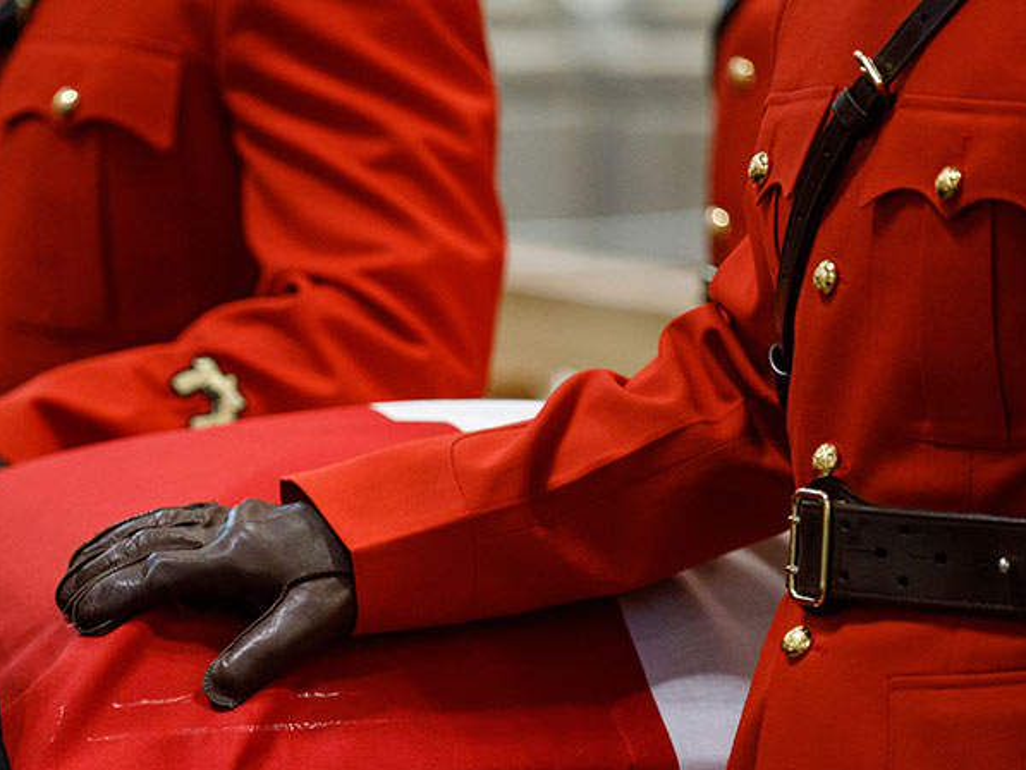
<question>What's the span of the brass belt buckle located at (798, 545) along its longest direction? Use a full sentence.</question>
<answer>The longest side of the brass belt buckle located at (798, 545) is approximately 0.06 meters.</answer>
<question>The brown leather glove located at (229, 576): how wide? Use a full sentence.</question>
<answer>The real width of the brown leather glove located at (229, 576) is roughly 0.12 meters.</answer>
